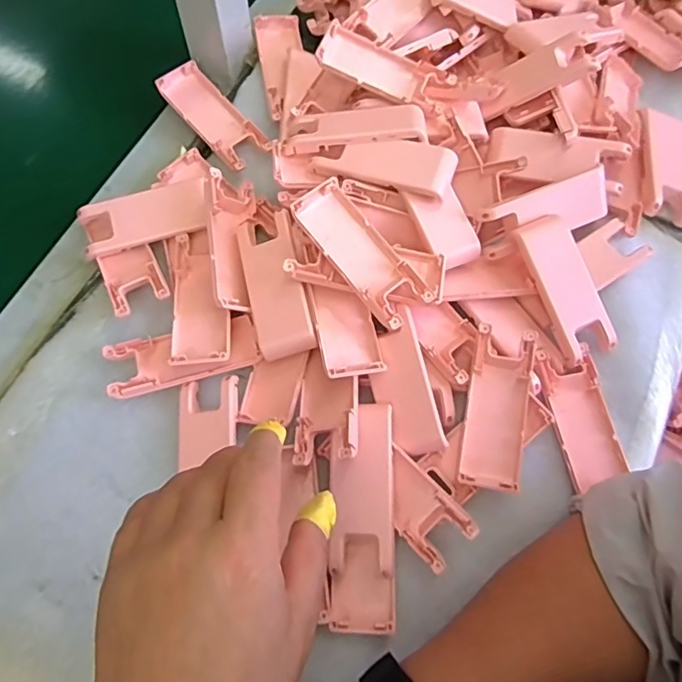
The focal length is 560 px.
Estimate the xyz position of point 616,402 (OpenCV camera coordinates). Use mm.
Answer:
(189, 42, 386)

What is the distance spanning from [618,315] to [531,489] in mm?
136

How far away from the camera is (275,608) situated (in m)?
0.203

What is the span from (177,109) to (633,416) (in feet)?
1.345

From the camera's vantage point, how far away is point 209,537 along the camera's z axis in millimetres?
205

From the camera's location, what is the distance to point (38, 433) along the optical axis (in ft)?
1.180

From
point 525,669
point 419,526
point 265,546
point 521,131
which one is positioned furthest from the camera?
point 521,131

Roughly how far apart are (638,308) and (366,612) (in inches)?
11.02

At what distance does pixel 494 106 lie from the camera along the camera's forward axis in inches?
17.19

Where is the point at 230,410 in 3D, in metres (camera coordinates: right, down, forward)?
(-0.072, 0.045, 0.360)

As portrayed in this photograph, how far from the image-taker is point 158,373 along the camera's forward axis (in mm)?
369

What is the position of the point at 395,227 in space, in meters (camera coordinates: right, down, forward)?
(0.039, -0.081, 0.395)

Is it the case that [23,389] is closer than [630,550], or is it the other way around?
[630,550]

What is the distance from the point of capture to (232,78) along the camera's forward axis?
0.463 m

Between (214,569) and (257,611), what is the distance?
21 mm

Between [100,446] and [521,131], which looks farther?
[521,131]

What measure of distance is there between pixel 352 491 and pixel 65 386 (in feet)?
0.666

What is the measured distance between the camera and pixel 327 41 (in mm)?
415

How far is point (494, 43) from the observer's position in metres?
0.471

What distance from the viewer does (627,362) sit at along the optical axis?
1.280 ft

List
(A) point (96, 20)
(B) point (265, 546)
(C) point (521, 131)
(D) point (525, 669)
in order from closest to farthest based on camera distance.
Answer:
(B) point (265, 546), (D) point (525, 669), (C) point (521, 131), (A) point (96, 20)

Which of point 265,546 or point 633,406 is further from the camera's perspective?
point 633,406

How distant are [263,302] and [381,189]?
117mm
